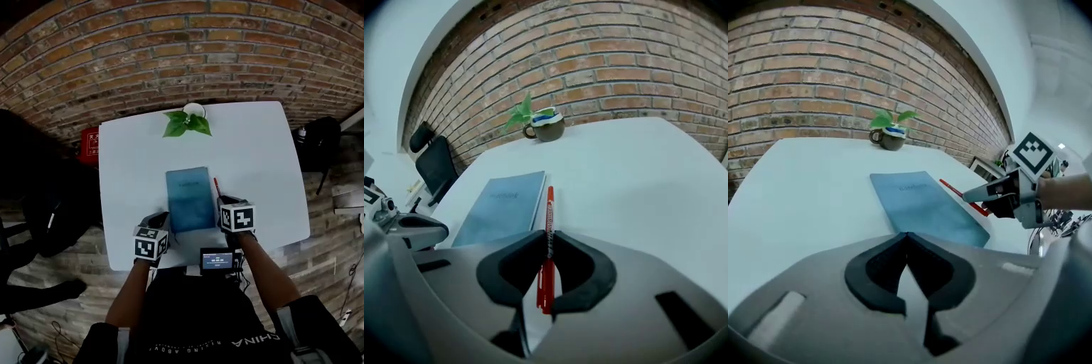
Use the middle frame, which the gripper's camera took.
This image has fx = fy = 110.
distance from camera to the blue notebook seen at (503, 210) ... 173 millimeters
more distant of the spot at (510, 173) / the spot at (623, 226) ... the spot at (510, 173)
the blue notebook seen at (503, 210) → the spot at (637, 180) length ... 217 millimeters
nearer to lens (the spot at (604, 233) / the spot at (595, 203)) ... the spot at (604, 233)
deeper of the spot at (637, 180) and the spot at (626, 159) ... the spot at (626, 159)
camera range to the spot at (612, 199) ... 127 millimeters
